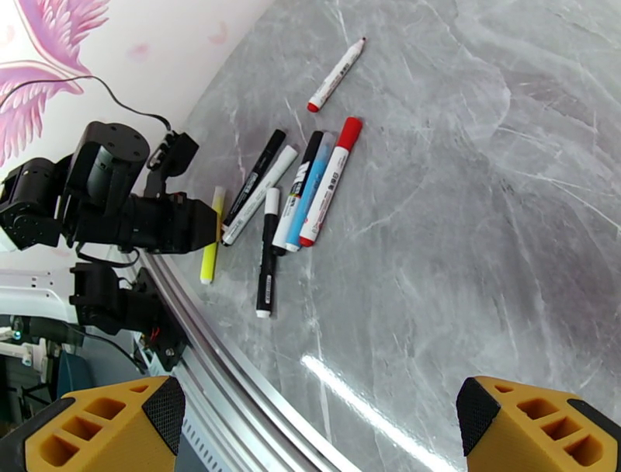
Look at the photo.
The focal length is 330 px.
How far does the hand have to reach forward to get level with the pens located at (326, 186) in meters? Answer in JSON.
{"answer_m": 0.256}
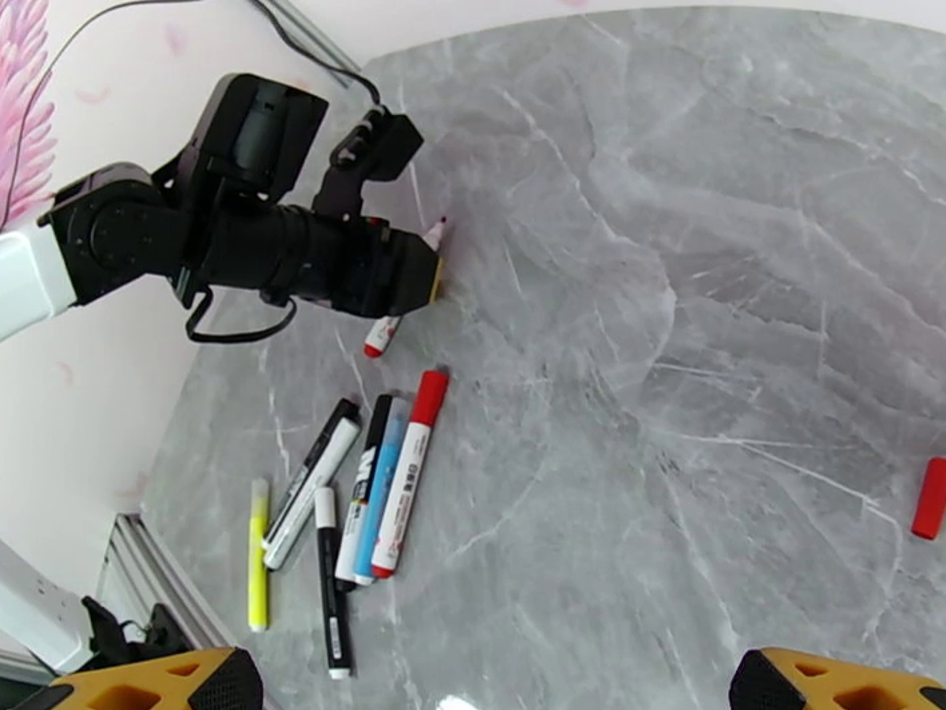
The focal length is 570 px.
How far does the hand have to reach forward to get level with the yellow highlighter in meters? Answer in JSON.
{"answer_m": 0.271}
